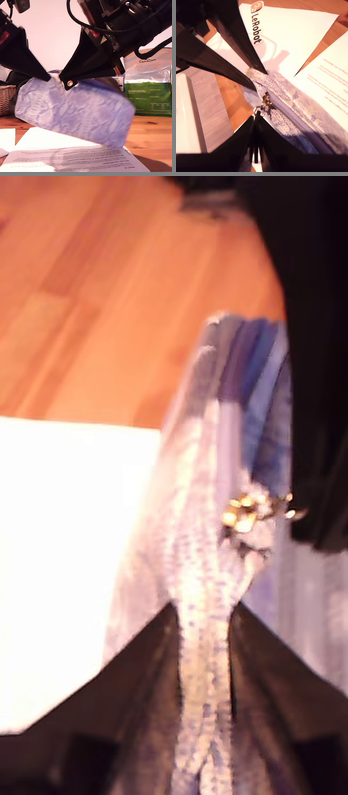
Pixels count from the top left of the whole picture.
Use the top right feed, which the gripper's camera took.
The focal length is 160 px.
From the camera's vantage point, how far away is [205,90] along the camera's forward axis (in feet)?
4.729

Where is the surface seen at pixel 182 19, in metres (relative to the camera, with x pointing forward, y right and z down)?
(0.129, -0.065, -0.054)

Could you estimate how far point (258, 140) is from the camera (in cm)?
11.4

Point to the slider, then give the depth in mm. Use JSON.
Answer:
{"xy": [264, 100], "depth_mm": 133}

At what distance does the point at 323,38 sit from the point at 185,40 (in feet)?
0.875

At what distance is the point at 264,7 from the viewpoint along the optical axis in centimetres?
45.1

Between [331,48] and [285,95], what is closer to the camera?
[285,95]

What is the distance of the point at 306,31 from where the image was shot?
34.0cm

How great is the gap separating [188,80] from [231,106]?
181 millimetres

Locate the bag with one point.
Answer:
(297, 104)

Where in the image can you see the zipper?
[293, 118]

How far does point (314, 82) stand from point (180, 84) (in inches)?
13.04

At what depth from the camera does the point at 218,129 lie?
1.159m

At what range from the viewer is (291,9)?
399 millimetres

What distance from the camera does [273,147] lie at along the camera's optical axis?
8.3 cm

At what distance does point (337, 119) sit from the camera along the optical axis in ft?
0.760

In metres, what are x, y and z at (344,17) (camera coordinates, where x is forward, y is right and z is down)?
(0.321, 0.157, -0.131)

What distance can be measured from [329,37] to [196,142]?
0.318m

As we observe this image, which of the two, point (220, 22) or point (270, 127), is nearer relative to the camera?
point (270, 127)
